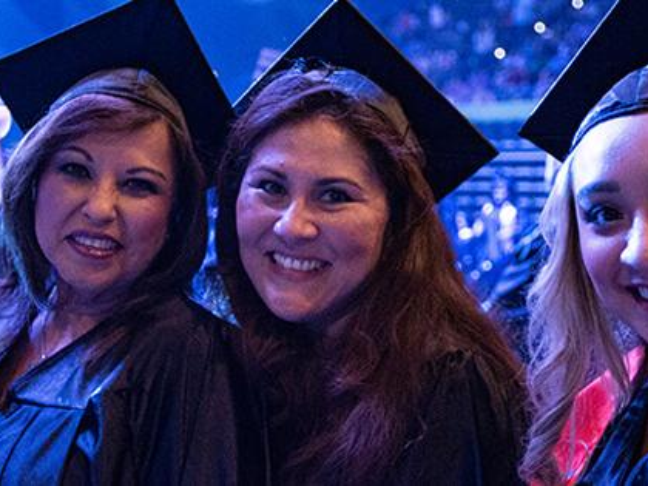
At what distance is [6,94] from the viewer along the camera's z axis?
2309 mm

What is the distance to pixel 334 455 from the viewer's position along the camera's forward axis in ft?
6.23

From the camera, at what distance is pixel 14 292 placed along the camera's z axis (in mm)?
2312

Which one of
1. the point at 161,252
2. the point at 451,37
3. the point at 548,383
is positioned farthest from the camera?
the point at 451,37

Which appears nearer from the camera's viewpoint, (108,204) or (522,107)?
(108,204)

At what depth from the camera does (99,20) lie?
2.15 m

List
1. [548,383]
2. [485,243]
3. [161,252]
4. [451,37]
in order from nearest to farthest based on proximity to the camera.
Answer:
[548,383], [161,252], [485,243], [451,37]

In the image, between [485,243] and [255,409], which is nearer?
[255,409]

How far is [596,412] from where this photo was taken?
1844 mm

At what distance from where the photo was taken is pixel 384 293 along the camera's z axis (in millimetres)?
2055

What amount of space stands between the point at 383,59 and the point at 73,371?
77cm

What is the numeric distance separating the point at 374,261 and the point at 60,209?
545 mm

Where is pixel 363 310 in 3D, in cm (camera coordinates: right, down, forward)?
(7, 12, 205)

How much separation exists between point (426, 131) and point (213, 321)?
512mm

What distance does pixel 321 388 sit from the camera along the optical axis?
204 centimetres

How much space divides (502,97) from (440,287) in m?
8.58

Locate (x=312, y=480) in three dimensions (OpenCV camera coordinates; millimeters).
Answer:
(-19, 386, 1933)

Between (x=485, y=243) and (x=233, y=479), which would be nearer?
(x=233, y=479)

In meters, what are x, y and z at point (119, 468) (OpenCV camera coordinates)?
(-0.32, 0.35, 1.86)

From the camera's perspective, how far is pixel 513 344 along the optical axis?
2337 mm

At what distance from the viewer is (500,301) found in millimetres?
3637

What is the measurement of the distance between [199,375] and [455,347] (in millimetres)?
420

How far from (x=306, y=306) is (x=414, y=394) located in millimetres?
231
